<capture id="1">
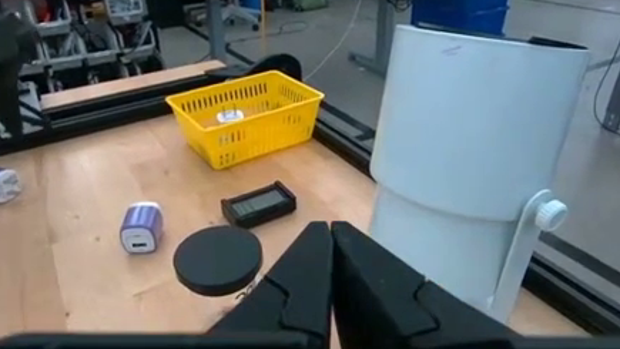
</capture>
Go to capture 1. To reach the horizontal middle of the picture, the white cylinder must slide left.
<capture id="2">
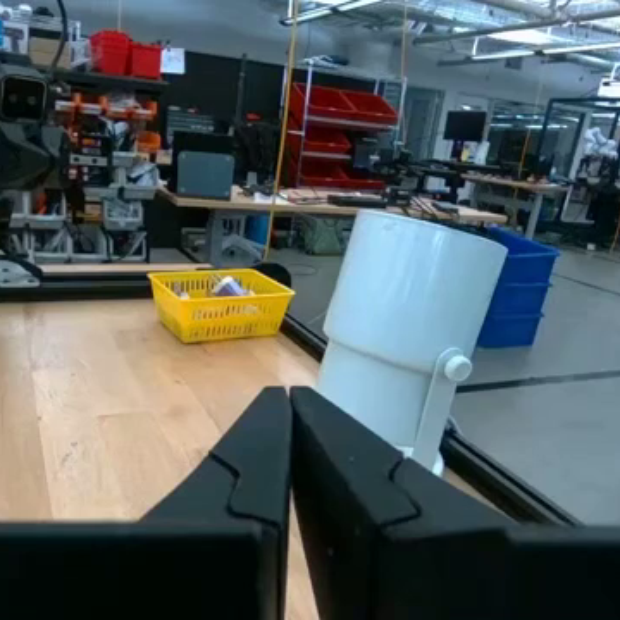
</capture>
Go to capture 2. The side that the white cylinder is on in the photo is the right.
